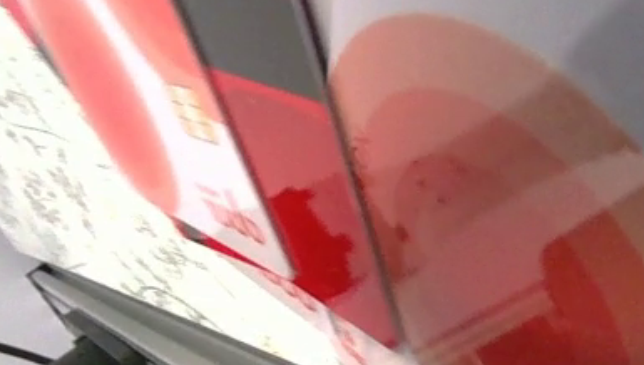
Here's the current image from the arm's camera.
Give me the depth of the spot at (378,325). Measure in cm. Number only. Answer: 11
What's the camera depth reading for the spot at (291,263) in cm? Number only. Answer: 12
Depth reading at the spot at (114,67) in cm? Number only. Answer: 14
